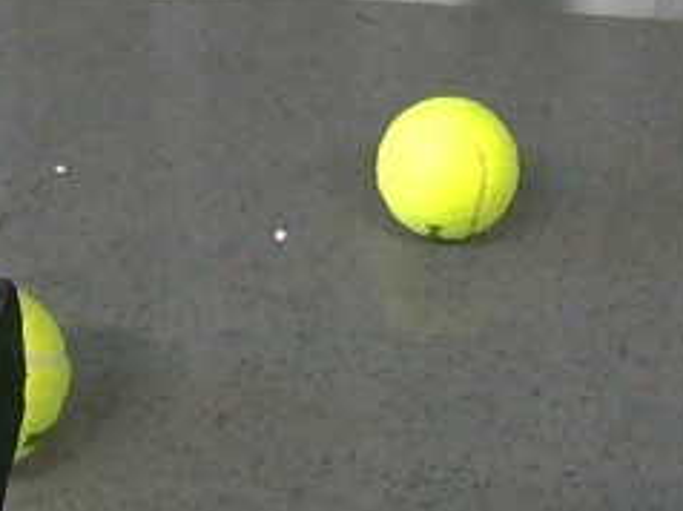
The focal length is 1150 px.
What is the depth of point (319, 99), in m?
0.66
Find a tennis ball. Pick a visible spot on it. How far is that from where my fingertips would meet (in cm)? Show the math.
Where the fingertips would meet: pixel (478, 332), depth ≈ 10.2 cm
Tennis ball: pixel (446, 147), depth ≈ 52.3 cm
Forward = object depth - fingertip depth = 52.3 - 10.2 = 42.1 cm
Right of the fingertips ≈ 2.2 cm
Down from the fingertips ≈ 0.4 cm
Total distance = √(forward² + right² + down²) = √(42.1² + 2.2² + 0.4²) = 42.2 cm
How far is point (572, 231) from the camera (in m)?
0.56
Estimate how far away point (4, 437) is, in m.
0.10
